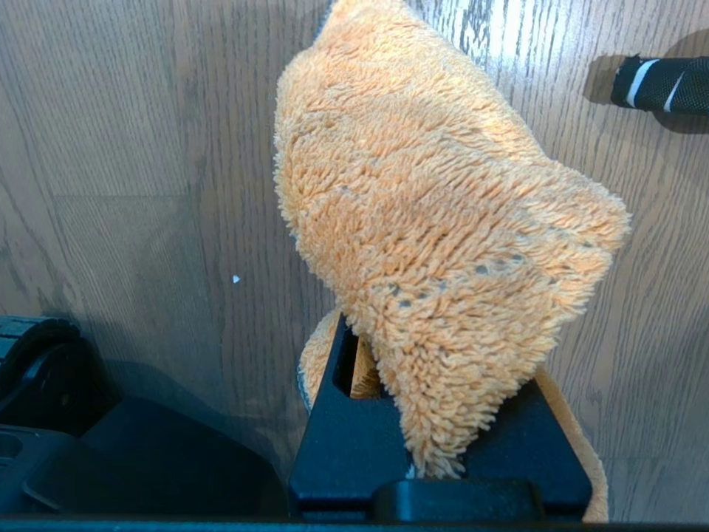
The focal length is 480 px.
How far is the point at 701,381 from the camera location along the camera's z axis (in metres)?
0.475

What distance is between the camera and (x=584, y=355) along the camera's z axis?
0.469 metres

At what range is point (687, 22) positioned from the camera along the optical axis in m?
0.344

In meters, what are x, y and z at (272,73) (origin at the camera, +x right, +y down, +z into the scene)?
(-0.065, -0.153, 0.379)

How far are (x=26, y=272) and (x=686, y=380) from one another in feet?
2.204

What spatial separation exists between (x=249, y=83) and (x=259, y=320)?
0.218 meters

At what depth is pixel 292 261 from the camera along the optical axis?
0.444m

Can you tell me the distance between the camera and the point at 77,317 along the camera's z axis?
1.595ft

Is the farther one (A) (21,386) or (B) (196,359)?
(B) (196,359)

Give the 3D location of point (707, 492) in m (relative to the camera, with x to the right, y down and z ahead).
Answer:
(0.415, 0.266, 0.535)

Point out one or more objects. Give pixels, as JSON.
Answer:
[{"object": "cloth", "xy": [431, 222]}]

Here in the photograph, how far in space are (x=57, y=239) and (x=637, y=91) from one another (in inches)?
19.57

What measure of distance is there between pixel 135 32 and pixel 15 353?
279mm

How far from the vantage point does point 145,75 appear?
1.268 feet

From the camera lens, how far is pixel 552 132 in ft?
1.252

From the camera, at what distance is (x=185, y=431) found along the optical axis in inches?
19.74

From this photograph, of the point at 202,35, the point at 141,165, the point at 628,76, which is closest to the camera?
the point at 628,76

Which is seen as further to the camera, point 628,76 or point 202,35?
point 202,35
